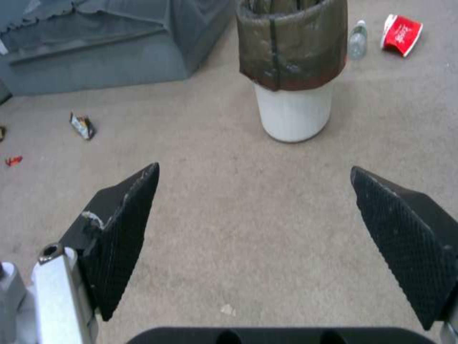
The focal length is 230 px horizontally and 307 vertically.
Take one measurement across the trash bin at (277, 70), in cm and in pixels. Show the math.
Actual span: about 22.9 cm
Opposite edges: (240, 70), (341, 70)
Apparent span = 341 - 240 = 101 px
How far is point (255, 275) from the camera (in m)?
0.433
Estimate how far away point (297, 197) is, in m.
0.517
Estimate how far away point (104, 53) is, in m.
1.109
